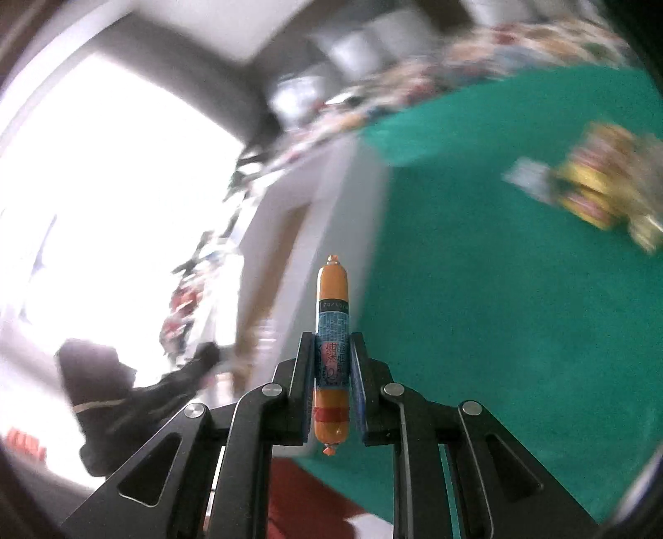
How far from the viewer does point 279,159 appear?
4.389 ft

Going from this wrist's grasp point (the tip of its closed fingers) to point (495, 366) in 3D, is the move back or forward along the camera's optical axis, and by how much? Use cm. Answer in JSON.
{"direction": "forward", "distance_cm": 6.2}

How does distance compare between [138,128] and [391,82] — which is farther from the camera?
[138,128]

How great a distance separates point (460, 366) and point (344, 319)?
0.170 meters

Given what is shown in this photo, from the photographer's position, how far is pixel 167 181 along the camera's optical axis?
4.916ft

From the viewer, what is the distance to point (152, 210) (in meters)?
1.468

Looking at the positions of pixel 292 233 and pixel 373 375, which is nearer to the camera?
pixel 373 375

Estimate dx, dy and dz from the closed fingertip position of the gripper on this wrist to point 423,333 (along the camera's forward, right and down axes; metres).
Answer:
(0.135, 0.106, 0.030)

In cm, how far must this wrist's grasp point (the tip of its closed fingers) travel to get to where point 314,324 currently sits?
15.9

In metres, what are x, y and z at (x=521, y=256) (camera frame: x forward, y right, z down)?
(0.214, 0.206, -0.018)

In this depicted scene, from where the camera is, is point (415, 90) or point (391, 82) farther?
point (391, 82)

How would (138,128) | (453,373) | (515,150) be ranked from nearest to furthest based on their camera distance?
(453,373) → (515,150) → (138,128)

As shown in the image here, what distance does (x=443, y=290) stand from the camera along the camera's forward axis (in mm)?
270

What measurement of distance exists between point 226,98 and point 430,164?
1.758m

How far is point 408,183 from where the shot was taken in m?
0.389

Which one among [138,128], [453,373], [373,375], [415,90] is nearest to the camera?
[373,375]

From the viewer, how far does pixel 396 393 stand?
0.076 metres

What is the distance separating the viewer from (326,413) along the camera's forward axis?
109mm

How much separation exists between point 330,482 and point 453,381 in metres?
0.196

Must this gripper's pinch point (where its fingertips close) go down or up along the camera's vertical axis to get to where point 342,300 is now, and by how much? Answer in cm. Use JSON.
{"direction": "up", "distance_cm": 2.3}

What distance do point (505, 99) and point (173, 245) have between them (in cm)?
194.4

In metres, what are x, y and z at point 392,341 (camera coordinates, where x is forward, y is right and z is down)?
(0.288, 0.077, 0.080)

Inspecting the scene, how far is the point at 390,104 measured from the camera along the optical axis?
0.737 meters

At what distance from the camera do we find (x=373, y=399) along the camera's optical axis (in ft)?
0.255

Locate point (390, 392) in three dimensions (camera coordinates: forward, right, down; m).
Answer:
(0.077, 0.021, 0.039)

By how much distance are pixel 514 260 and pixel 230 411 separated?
11.03 inches

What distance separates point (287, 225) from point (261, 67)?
59.54 inches
